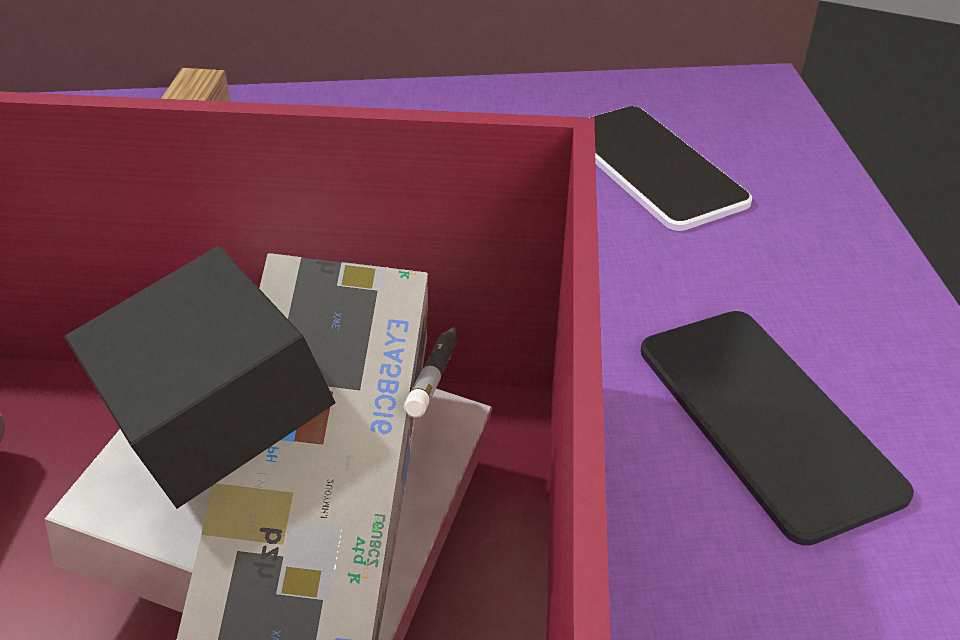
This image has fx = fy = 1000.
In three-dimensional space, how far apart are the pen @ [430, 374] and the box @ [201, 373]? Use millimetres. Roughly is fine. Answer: 92 mm
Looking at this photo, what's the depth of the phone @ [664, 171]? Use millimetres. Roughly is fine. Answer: 717 mm
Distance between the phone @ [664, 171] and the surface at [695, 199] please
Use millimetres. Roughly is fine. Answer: 38 mm
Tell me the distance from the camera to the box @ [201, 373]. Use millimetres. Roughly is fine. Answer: 358 mm
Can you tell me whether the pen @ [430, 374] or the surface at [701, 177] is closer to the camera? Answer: the pen @ [430, 374]
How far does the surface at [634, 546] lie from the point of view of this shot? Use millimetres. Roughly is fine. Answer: 486 mm
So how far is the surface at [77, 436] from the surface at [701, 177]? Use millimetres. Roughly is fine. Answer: 443 mm
